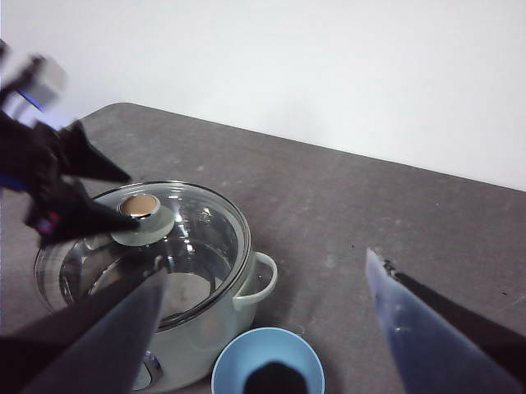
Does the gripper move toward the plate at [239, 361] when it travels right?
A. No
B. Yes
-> A
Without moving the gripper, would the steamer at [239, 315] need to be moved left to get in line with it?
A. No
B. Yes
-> A
